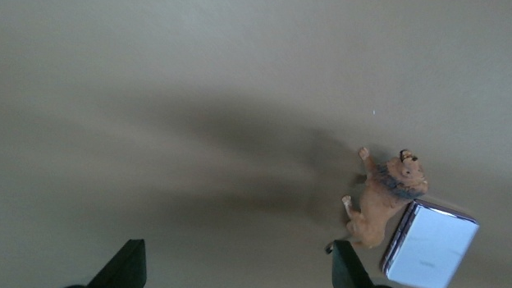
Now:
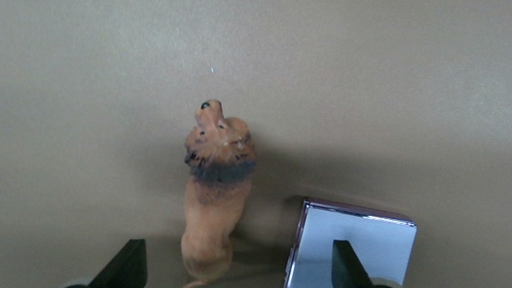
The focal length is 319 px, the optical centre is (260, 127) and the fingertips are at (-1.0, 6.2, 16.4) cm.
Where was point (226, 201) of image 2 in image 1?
[400, 206]
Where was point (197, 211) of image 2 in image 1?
[380, 209]
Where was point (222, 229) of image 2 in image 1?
[387, 219]
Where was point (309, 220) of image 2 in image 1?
[419, 214]
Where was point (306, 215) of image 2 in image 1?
[416, 210]
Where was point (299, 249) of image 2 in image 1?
[408, 230]
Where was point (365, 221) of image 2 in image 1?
[450, 218]
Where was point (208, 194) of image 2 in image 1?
[393, 202]
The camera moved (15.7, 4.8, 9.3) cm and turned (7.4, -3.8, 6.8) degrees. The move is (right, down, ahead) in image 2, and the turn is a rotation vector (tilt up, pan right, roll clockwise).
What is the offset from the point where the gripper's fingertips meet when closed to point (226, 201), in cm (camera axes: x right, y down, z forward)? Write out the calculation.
Match in image 1: (400, 206)
Lens distortion: small
With the camera's turn undone = (400, 206) rotated by (-7.4, 3.8, -6.8) degrees = (444, 235)
Shift in x = 444 − 226 = 218 px
Pixels from centre = 444 − 260 = 184 px
Depth = (focal length × move right − pixels from centre × move ahead) ÷ shift = (319 × 15.7 − 184 × 9.3) ÷ 218 = (5008.3 − 1711.2) ÷ 218 = 3297.1 ÷ 218 = 15.1 cm
Right of the camera = (x − centre x) × depth ÷ focal length = (226 − 260) × 15.1 ÷ 319 = -1.6 cm
Down from the camera = (y − centre y) × depth ÷ focal length = (201 − 127) × 15.1 ÷ 319 = 3.5 cm
Offset = (right, down, depth) − fingertips = (-1.6, 3.5, 15.1) − (-1.0, 6.2, 16.4) = (-0.6, -2.7, -1.3) cm
Would closing now pinch that exact spot? no
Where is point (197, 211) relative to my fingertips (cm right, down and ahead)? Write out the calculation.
Match in image 1: (380, 209)
Lens distortion: small
With the camera's turn undone = (380, 209) rotated by (-7.4, 3.8, -6.8) degrees = (422, 240)
Shift in x = 422 − 197 = 225 px
Pixels from centre = 422 − 260 = 162 px
Depth = (focal length × move right − pixels from centre × move ahead) ÷ shift = (319 × 15.7 − 162 × 9.3) ÷ 225 = (5008.3 − 1506.6) ÷ 225 = 3501.7 ÷ 225 = 15.6 cm
Right of the camera = (x − centre x) × depth ÷ focal length = (197 − 260) × 15.6 ÷ 319 = -3.1 cm
Down from the camera = (y − centre y) × depth ÷ focal length = (211 − 127) × 15.6 ÷ 319 = 4.1 cm
Offset = (right, down, depth) − fingertips = (-3.1, 4.1, 15.6) − (-1.0, 6.2, 16.4) = (-2.1, -2.1, -0.8) cm
Would closing now pinch that exact spot? no
